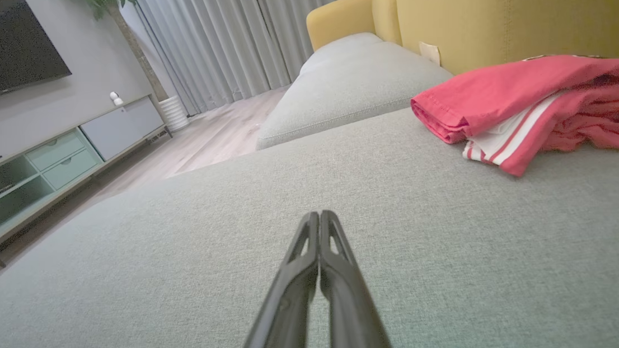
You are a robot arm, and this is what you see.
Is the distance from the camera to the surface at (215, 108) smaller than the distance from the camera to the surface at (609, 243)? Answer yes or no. no
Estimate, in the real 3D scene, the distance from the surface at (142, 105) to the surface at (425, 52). 2.80m
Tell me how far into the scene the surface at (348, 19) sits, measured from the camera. 2.63m
